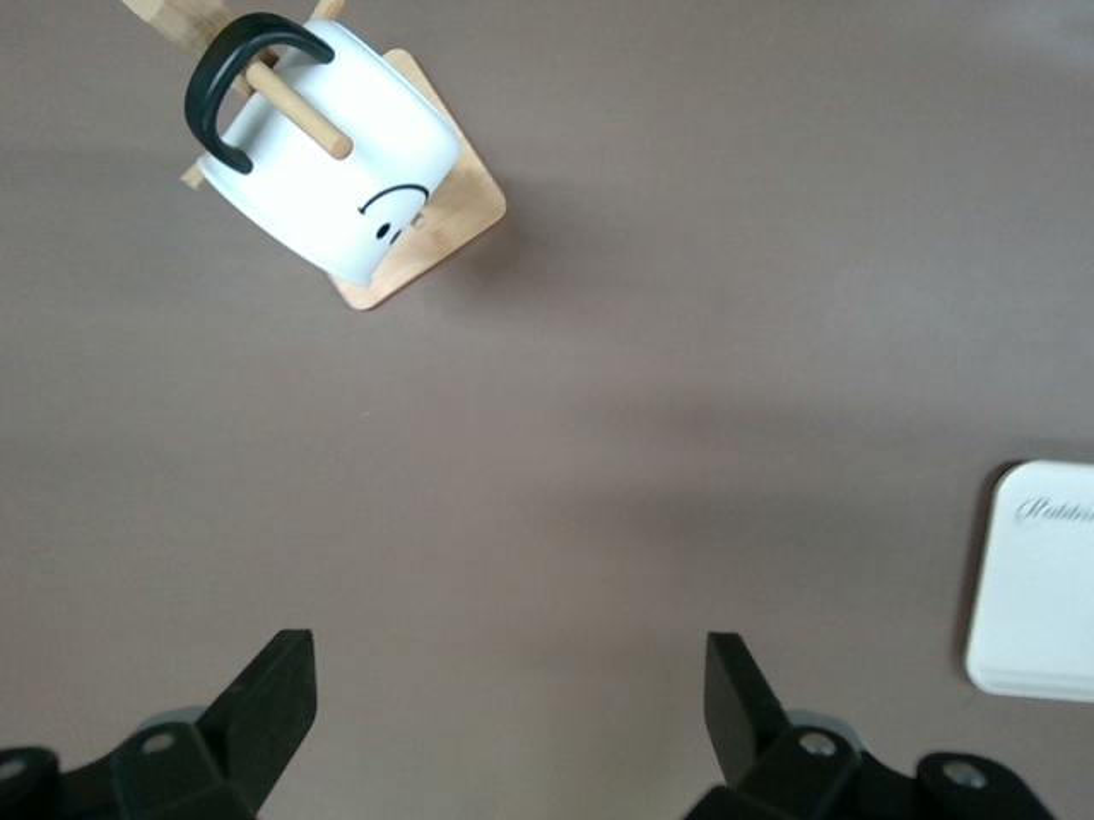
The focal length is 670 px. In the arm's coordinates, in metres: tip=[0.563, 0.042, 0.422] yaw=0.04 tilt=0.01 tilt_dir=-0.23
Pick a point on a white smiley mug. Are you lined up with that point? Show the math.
White smiley mug: pixel (339, 212)
Going straight down, the gripper lands at: (536, 443)
Offset right in the picture ≈ -0.080 m
Offset up in the picture ≈ 0.143 m
Picture right, in the arm's axes = (cos(yaw), sin(yaw)) = (cos(0.04), sin(0.04)) = (0.999, 0.040)
Picture up, in the arm's axes = (-sin(yaw), cos(yaw)) = (-0.040, 0.999)
Move = offset right × picture right + offset up × picture up = -0.080 × (0.999, 0.040) + 0.143 × (-0.040, 0.999) = (-0.086, 0.140) m
Target = tip + move = (0.563, 0.042) + (-0.086, 0.140) = (0.477, 0.182) m
Length of the move = √((-0.086)² + 0.140²) = 0.164 m
Lined up (within 0.02 m)? 0.164 ≥ 0.02, so no
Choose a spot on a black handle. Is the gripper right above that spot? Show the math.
Black handle: pixel (248, 33)
Going straight down, the gripper lands at: (536, 443)
Offset right in the picture ≈ -0.098 m
Offset up in the picture ≈ 0.201 m
Picture right, in the arm's axes = (cos(yaw), sin(yaw)) = (cos(0.04), sin(0.04)) = (0.999, 0.040)
Picture up, in the arm's axes = (-sin(yaw), cos(yaw)) = (-0.040, 0.999)
Move = offset right × picture right + offset up × picture up = -0.098 × (0.999, 0.040) + 0.201 × (-0.040, 0.999) = (-0.106, 0.197) m
Target = tip + move = (0.563, 0.042) + (-0.106, 0.197) = (0.457, 0.239) m
Length of the move = √((-0.106)² + 0.197²) = 0.224 m
Lined up (within 0.02 m)? 0.224 ≥ 0.02, so no
